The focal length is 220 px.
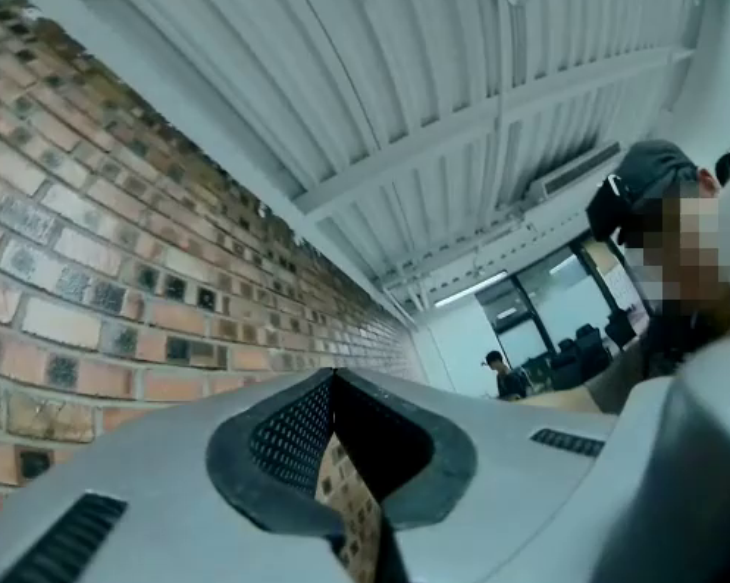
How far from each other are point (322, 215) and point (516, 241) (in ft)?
12.37

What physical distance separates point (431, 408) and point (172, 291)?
0.45 m

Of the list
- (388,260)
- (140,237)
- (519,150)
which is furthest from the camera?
(388,260)

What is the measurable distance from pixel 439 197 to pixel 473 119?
80.4 centimetres

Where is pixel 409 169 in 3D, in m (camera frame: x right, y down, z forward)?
(0.287, -0.730, 1.231)

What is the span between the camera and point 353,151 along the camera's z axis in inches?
47.36

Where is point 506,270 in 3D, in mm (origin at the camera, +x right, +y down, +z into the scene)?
(2156, -264, 3188)

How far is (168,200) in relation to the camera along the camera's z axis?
351 mm

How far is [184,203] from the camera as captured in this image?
0.40 metres

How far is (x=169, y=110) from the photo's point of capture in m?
0.38

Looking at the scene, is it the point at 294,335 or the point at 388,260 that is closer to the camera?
the point at 294,335

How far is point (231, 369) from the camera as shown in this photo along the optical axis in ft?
1.32

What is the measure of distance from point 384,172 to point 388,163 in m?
0.06

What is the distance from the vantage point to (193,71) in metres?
0.48

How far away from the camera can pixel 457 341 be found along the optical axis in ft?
12.73

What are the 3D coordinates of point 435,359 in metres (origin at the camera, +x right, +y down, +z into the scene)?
(1.246, 1.194, 3.892)

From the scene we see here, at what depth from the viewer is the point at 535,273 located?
4009mm

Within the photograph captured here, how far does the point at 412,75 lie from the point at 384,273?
2.16m

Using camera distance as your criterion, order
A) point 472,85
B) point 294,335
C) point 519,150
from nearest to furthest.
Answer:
point 294,335 → point 472,85 → point 519,150

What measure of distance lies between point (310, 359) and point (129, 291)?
0.55m

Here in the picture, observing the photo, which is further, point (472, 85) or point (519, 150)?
point (519, 150)

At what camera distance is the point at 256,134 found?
0.89m

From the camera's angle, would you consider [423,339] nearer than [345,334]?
No
